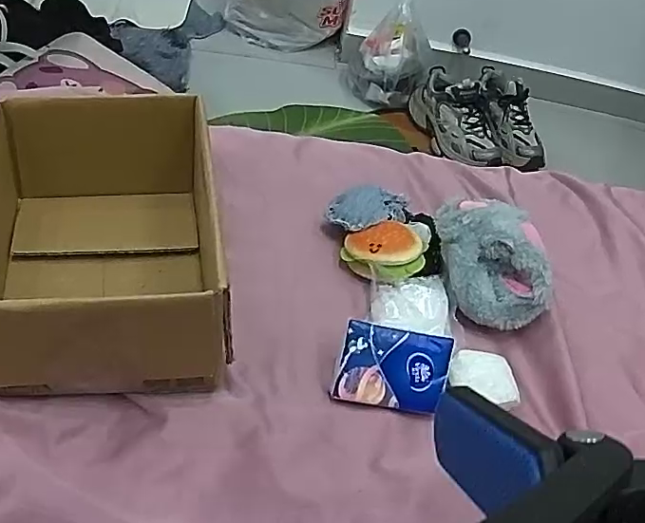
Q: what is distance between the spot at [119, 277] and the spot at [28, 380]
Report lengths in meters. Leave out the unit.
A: 0.115
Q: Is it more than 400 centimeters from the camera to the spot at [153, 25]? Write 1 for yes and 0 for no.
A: 0
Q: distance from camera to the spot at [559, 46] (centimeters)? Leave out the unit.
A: 153.4
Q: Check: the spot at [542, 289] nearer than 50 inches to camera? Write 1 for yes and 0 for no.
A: 1
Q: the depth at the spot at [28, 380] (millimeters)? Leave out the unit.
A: 386
